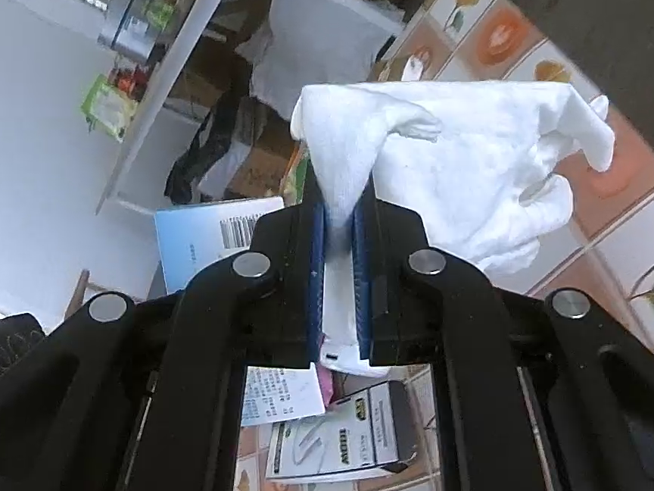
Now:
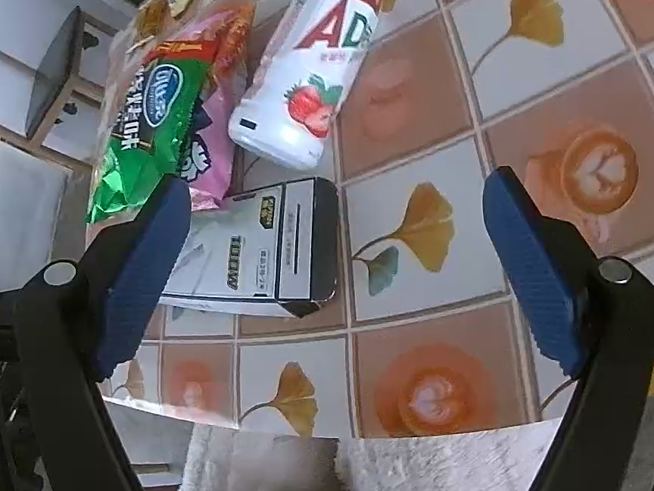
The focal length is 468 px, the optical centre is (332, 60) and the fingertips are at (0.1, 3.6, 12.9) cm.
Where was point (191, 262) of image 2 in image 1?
[314, 451]
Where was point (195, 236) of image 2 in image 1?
[313, 432]
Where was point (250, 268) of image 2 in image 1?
[356, 448]
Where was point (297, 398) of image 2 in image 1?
out of view
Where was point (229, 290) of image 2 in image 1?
[344, 465]
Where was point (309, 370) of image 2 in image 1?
out of view
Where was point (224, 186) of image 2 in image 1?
[329, 395]
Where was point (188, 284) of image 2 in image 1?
[314, 466]
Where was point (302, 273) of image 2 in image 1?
[390, 444]
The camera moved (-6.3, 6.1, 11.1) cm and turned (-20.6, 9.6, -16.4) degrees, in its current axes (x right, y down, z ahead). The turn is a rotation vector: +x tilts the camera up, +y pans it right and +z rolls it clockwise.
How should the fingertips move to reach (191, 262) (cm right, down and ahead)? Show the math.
Same point in image 1: (314, 451)
Lens distortion: too large to triangulate
Estimated depth ≈ 30.7 cm
Right of the camera ≈ -10.3 cm
Down from the camera ≈ 14.7 cm
From the fingertips = (right, down, depth) - fingertips = (-10.3, 14.7, 30.7) - (0.1, 3.6, 12.9) = (-10.4, 11.1, 17.8) cm
Would the fingertips close on that exact spot? no
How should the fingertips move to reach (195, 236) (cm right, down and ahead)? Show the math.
Same point in image 1: (313, 432)
Lens distortion: too large to triangulate
Estimated depth ≈ 31.8 cm
Right of the camera ≈ -10.1 cm
Down from the camera ≈ 13.0 cm
From the fingertips = (right, down, depth) - fingertips = (-10.1, 13.0, 31.8) - (0.1, 3.6, 12.9) = (-10.2, 9.4, 18.9) cm
Would the fingertips close on that exact spot? no
